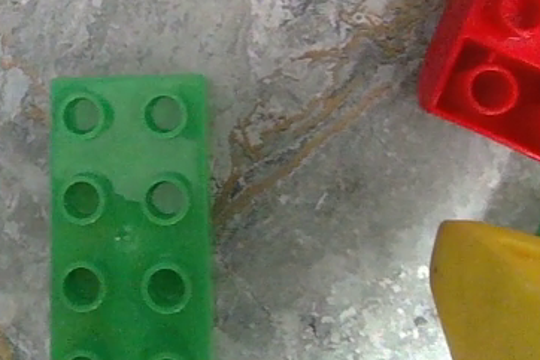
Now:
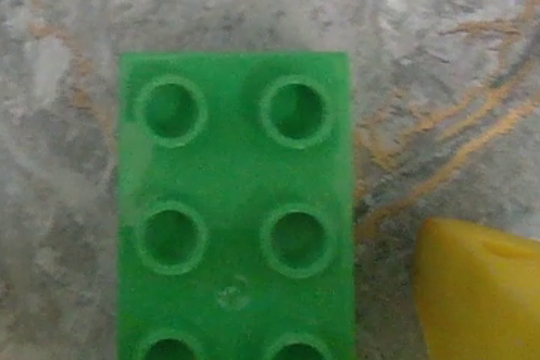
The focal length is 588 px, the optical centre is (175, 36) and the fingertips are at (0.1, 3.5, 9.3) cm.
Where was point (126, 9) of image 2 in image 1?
[68, 47]
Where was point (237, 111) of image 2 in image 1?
[131, 115]
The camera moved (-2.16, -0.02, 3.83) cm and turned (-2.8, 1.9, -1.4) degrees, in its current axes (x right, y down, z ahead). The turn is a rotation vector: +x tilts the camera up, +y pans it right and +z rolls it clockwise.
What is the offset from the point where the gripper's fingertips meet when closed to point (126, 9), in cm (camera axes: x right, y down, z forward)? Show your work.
Same point in image 1: (68, 47)
Lens distortion: small
Without the rotation = (68, 47) rotated by (2.8, -1.9, 1.4) degrees = (48, 15)
Parallax in x = 48 − 126 = -78 px
Pixels from centre = 48 − 175 = -127 px
Depth = (focal length × move right − pixels from centre × move ahead) ÷ parallax = (588 × (-2.16) − (-127) × 3.83) ÷ (-78) = (-1270.08 − (-486.41)) ÷ (-78) = -783.67 ÷ (-78) = 10.0 cm
Right of the camera = (x − centre x) × depth ÷ focal length = (126 − 175) × 10.0 ÷ 588 = -0.8 cm
Down from the camera = (y − centre y) × depth ÷ focal length = (9 − 36) × 10.0 ÷ 588 = -0.5 cm
From the fingertips = (right, down, depth) − fingertips = (-0.8, -0.5, 10.0) − (0.1, 3.5, 9.3) = (-0.9, -4.0, 0.7) cm
Between the fingers? no
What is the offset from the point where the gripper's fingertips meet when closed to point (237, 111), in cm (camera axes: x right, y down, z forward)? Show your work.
Same point in image 1: (131, 115)
Lens distortion: small
Without the rotation = (131, 115) rotated by (2.8, -1.9, 1.4) degrees = (110, 85)
Parallax in x = 110 − 237 = -127 px
Pixels from centre = 110 − 175 = -65 px
Depth = (focal length × move right − pixels from centre × move ahead) ÷ parallax = (588 × (-2.16) − (-65) × 3.83) ÷ (-127) = (-1270.08 − (-248.95)) ÷ (-127) = -1021.13 ÷ (-127) = 8.0 cm
Right of the camera = (x − centre x) × depth ÷ focal length = (237 − 175) × 8.0 ÷ 588 = 0.8 cm
Down from the camera = (y − centre y) × depth ÷ focal length = (111 − 36) × 8.0 ÷ 588 = 1.0 cm
From the fingertips = (right, down, depth) − fingertips = (0.8, 1.0, 8.0) − (0.1, 3.5, 9.3) = (0.7, -2.5, -1.3) cm
Between the fingers? no
